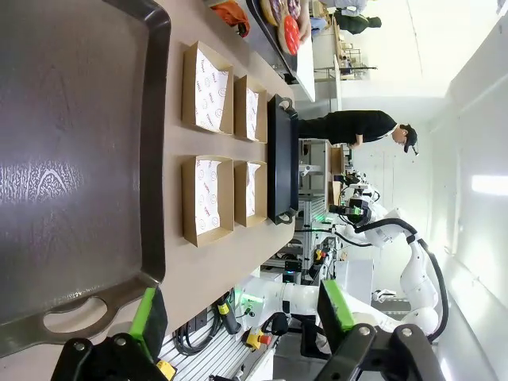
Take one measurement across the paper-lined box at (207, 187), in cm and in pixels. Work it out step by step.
Actual span ≈ 15.4 cm
Edges: (207, 155), (207, 243)
Span in pixels = 243 - 155 = 88 px
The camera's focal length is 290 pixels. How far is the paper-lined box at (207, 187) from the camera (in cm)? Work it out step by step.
Distance from the camera = focal length · actual span / span in pixels = 290 · 15.4 / 88 = 50.8 cm
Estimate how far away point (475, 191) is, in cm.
251.7
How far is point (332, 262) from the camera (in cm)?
285.2
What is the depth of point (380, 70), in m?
3.497
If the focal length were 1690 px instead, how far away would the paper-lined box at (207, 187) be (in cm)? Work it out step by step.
Distance from the camera = focal length · actual span / span in pixels = 1690 · 15.4 / 88 = 295.8 cm
